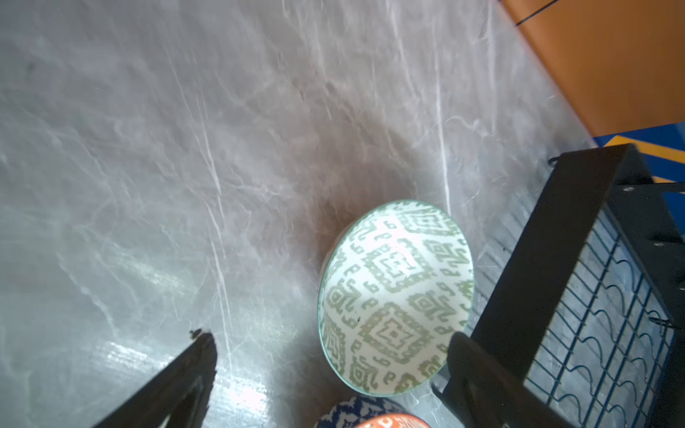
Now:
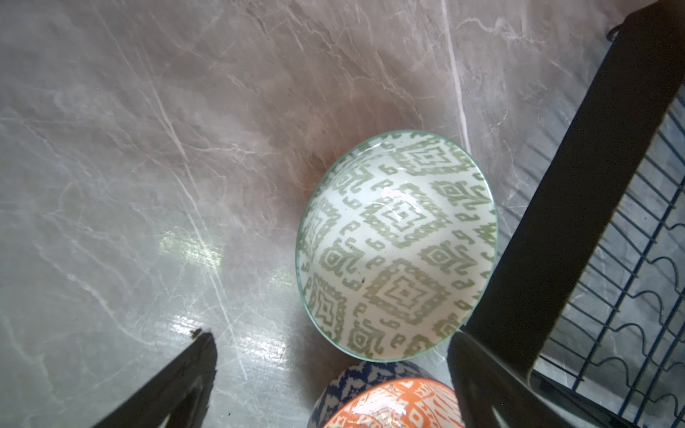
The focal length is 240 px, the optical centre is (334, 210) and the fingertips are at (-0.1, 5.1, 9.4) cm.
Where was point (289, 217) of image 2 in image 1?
[300, 254]
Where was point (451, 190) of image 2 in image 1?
[439, 248]
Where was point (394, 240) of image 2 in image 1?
[386, 285]
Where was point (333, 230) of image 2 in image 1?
[339, 271]
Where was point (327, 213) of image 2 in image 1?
[337, 255]
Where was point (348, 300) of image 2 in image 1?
[346, 336]
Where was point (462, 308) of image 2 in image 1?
[443, 351]
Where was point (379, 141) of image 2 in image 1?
[393, 206]
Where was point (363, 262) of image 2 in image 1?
[359, 302]
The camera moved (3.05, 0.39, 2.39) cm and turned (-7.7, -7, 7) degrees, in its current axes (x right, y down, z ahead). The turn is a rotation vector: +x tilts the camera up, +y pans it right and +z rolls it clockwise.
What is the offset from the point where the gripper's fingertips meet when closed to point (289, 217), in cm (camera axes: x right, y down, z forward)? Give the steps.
In image 1: (300, 254)
Lens distortion: small
With the camera's turn undone = (300, 254) rotated by (7.7, 7, -7) degrees = (333, 223)
Shift in x = 333 - 289 = 44 px
Pixels from centre = 333 - 334 = -1 px
Depth = (focal length × move right - pixels from centre × move ahead) / shift = (240 × 3.05 - (-1) × 2.39) / 44 = (732 - (-2.39)) / 44 = 734.39 / 44 = 16.7 cm
Right of the camera = (x - centre x) × depth / focal length = (289 - 334) × 16.7 / 240 = -3.1 cm
Down from the camera = (y - centre y) × depth / focal length = (217 - 210) × 16.7 / 240 = 0.5 cm
From the fingertips = (right, down, depth) - fingertips = (-3.1, 0.5, 16.7) - (-0.1, 5.1, 9.4) = (-3.0, -4.6, 7.3) cm
Between the fingers? no
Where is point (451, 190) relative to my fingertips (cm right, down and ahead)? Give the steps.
In image 1: (439, 248)
Lens distortion: small
With the camera's turn undone = (439, 248) rotated by (7.7, 7, -7) degrees = (477, 201)
Shift in x = 477 - 451 = 26 px
Pixels from centre = 477 - 334 = 143 px
Depth = (focal length × move right - pixels from centre × move ahead) / shift = (240 × 3.05 - 143 × 2.39) / 26 = (732 - 341.77) / 26 = 390.23 / 26 = 15.0 cm
Right of the camera = (x - centre x) × depth / focal length = (451 - 334) × 15.0 / 240 = 7.3 cm
Down from the camera = (y - centre y) × depth / focal length = (190 - 210) × 15.0 / 240 = -1.2 cm
From the fingertips = (right, down, depth) - fingertips = (7.3, -1.2, 15.0) - (-0.1, 5.1, 9.4) = (7.4, -6.3, 5.6) cm
Between the fingers? no
